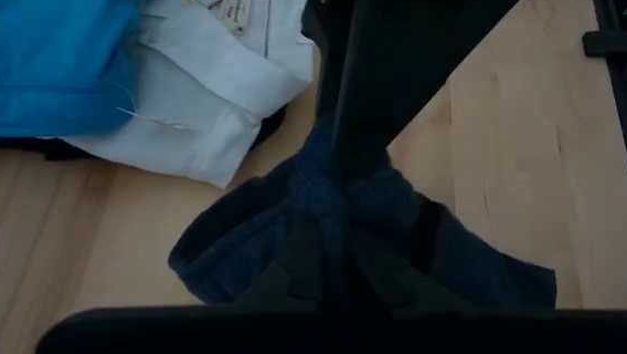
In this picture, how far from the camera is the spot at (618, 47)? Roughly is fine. Looks like 344 millimeters.
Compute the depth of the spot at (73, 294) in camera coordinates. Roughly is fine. Somewhere near 280 millimeters.
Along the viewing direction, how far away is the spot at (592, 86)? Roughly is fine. Roughly 337 millimeters from the viewpoint.
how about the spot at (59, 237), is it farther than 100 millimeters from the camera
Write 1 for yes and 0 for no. 1
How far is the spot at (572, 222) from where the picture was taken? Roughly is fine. Looks like 291 millimeters.
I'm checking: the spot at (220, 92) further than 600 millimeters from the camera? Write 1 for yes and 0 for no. 0
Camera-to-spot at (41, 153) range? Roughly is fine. The depth is 323 millimeters.
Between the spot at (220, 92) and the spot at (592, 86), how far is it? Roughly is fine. Somewhere around 341 millimeters.
